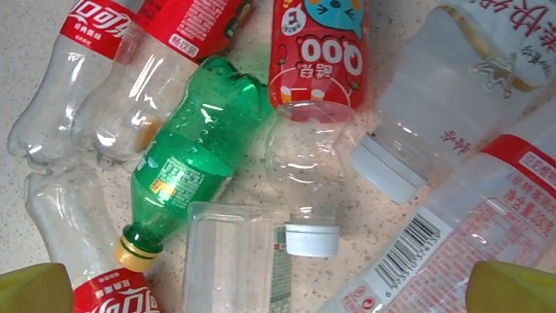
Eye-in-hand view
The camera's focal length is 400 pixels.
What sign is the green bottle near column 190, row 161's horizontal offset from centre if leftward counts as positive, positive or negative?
positive

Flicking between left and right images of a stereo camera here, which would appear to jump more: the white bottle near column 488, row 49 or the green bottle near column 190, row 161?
the white bottle

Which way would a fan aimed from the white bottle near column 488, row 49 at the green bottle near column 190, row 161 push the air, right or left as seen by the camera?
left

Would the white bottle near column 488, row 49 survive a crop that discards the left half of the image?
yes

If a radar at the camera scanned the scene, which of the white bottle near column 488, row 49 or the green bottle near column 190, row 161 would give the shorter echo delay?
the white bottle

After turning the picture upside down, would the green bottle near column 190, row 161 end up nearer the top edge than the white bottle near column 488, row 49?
yes

